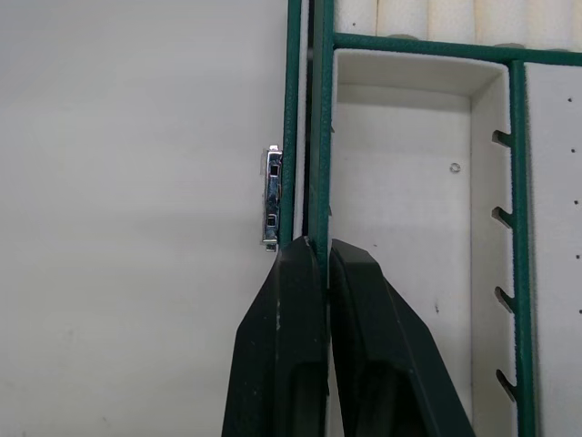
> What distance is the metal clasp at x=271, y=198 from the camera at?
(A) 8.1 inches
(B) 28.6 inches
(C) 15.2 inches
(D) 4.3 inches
D
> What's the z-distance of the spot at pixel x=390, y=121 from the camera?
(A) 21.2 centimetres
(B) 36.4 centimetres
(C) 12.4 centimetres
C
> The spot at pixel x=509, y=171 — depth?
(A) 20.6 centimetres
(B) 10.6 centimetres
B
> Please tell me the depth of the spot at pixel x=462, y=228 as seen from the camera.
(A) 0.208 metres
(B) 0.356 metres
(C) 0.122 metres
C
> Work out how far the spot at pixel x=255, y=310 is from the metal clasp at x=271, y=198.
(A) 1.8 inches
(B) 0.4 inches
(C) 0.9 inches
A
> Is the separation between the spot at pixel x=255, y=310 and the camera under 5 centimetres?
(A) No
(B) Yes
A
